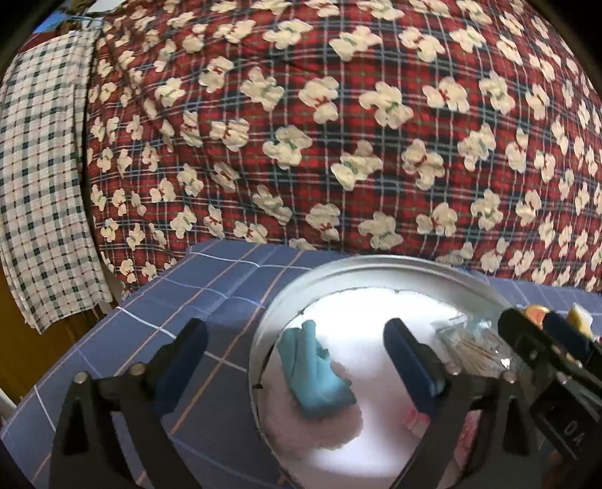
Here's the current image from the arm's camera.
- the surface at (292, 277) camera distance: 332 mm
- front-most of the surface at (368, 419), the surface at (409, 287): the surface at (368, 419)
- depth separation the surface at (400, 172) to the surface at (143, 185): 169 mm
- straight-line distance the surface at (261, 204) to the surface at (143, 185): 340 mm
- the surface at (261, 204) depth (from camera): 409 mm
- range to the surface at (478, 234): 308 mm
- the surface at (478, 234) / the surface at (368, 419) distance: 358 mm
- Euclidean distance the surface at (400, 172) to the surface at (292, 277): 226 mm
